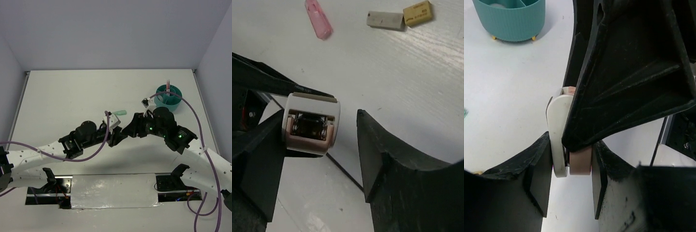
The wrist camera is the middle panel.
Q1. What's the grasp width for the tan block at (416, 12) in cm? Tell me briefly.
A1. Looks like 3.4 centimeters.

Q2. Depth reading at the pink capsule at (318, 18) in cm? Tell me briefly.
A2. Depth: 40.7 centimeters.

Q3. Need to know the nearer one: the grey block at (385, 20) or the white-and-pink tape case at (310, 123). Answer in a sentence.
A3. I'd say the white-and-pink tape case.

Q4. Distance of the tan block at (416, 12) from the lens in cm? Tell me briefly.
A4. Maybe 30.1 centimeters.

